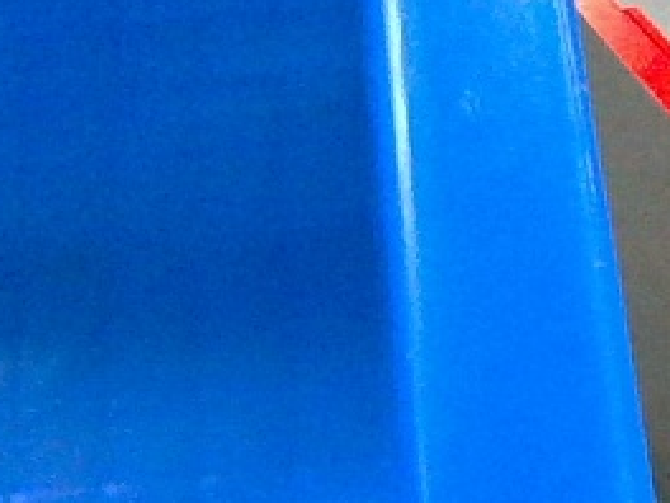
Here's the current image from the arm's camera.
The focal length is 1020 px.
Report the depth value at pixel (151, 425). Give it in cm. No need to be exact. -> Estimated at 24 cm.
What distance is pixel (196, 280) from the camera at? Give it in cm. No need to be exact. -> Depth: 25 cm.
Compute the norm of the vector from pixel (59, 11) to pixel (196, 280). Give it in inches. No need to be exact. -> My estimate is 3 in.
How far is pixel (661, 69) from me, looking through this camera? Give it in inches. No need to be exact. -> 26 in from the camera.
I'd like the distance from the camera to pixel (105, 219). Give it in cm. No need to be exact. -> Roughly 25 cm.
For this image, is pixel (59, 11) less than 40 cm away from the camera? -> yes
